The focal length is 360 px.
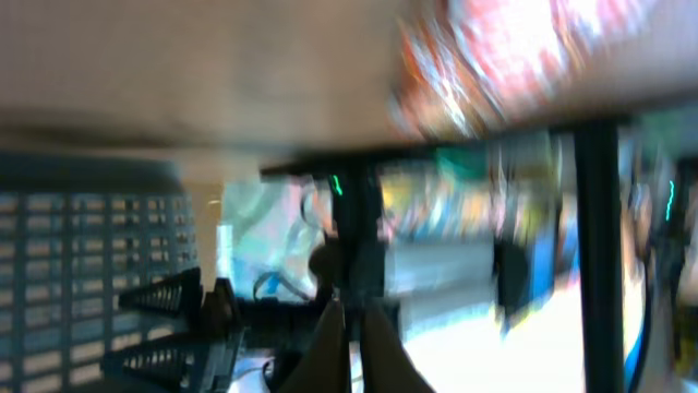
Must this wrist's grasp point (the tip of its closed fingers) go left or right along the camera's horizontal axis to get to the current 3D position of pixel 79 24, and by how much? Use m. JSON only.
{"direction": "left", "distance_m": 0.088}

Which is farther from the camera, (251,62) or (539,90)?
(539,90)

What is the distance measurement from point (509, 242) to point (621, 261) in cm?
28.1

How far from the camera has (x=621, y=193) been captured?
236mm

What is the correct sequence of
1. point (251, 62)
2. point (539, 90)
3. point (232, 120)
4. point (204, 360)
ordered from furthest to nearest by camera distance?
point (204, 360) → point (232, 120) → point (539, 90) → point (251, 62)

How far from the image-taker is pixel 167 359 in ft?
0.909

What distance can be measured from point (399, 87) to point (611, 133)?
0.153 meters

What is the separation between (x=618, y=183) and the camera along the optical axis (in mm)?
233

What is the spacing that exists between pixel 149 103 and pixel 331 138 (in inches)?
5.37

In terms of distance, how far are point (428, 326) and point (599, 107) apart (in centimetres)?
32.9

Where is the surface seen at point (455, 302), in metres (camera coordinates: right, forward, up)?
(0.146, 0.471, -0.144)

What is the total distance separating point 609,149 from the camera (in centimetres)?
22.7

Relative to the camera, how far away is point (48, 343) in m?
0.347

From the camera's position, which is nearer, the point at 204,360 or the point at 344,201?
the point at 204,360

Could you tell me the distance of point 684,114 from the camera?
201 mm

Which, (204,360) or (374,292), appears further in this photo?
(374,292)

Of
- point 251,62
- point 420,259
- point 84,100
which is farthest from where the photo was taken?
point 420,259

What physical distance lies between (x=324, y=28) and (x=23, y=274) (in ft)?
1.317

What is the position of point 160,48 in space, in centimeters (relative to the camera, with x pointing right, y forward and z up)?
(-7.0, 13.2, 5.5)

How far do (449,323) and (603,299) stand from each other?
0.246m

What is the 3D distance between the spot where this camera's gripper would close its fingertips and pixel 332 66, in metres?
0.102

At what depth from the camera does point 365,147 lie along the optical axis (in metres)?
0.334

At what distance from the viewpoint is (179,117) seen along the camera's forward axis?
232 mm

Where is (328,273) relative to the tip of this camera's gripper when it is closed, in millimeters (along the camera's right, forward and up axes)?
(-20, 316, -56)

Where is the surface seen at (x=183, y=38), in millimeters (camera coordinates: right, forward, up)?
(-57, 124, 55)

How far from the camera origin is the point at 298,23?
11.3 cm

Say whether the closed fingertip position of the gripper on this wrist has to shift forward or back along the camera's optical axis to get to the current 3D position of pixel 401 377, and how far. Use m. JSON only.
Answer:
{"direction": "back", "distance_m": 0.040}
